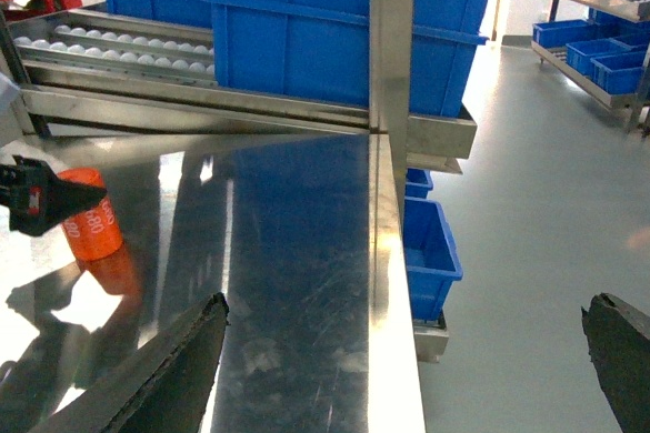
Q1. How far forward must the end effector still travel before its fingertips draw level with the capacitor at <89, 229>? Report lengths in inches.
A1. 11

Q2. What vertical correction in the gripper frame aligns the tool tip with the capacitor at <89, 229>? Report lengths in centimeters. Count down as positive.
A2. 17

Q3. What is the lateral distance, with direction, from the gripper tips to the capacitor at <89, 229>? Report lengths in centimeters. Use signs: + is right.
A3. -29

